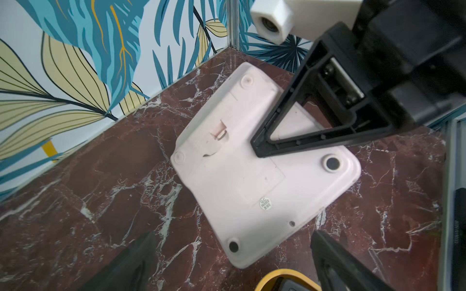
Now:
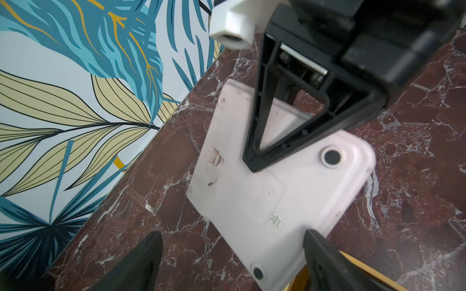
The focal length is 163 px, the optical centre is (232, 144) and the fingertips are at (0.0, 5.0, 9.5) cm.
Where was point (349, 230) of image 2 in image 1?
[302, 253]
